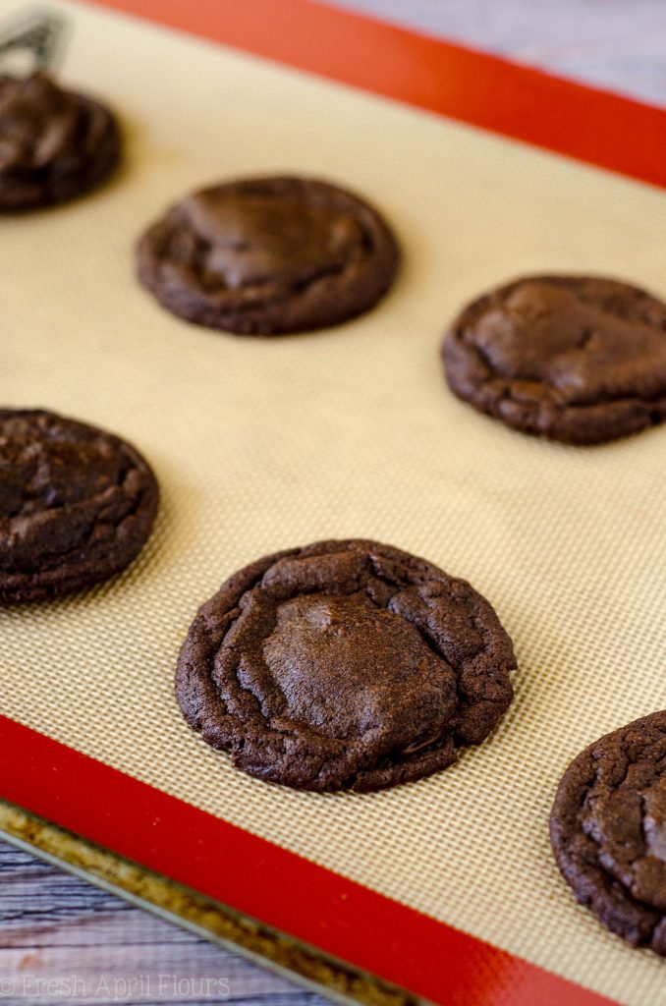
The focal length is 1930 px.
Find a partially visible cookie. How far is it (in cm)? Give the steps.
Location: (345, 666)
Edges: (176, 672), (514, 663)
Size in the image = √((514 - 176)² + (672 - 663)²) = 338 px
Physical size ≈ 7.3 cm
Depth = focal length × physical size / size in the image = 1930 × 7.3 / 338 = 41.7 cm
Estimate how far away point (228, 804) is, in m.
0.399
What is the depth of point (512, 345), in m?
0.498
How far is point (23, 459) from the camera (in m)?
0.454
